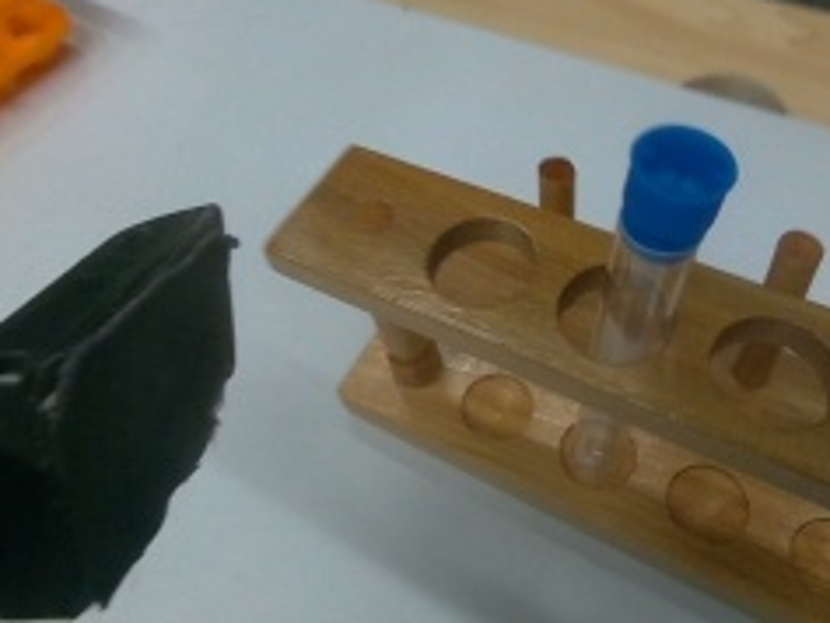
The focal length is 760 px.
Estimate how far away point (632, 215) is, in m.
0.121
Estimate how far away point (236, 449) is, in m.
0.226
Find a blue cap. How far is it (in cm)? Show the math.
Position in the image: (684, 169)
Endpoints: (667, 255), (690, 131)
Apparent span = √((690 - 667)² + (255 - 131)²) = 126 px
Actual span ≈ 2.0 cm
Depth = focal length · actual span / apparent span = 760 · 2.0 / 126 = 12.1 cm
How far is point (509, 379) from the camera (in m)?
0.217
